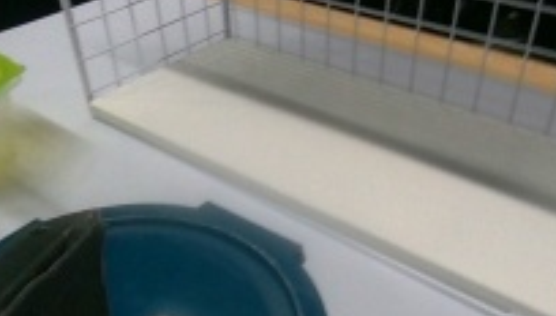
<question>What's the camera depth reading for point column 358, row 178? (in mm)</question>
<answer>Looks like 357 millimeters.</answer>
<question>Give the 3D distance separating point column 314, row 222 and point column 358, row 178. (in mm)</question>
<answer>Approximately 40 millimeters.</answer>
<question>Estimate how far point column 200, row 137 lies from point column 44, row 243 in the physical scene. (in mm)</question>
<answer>About 330 millimeters apart.</answer>
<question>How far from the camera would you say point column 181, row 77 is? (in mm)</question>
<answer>It's 482 millimeters away.</answer>
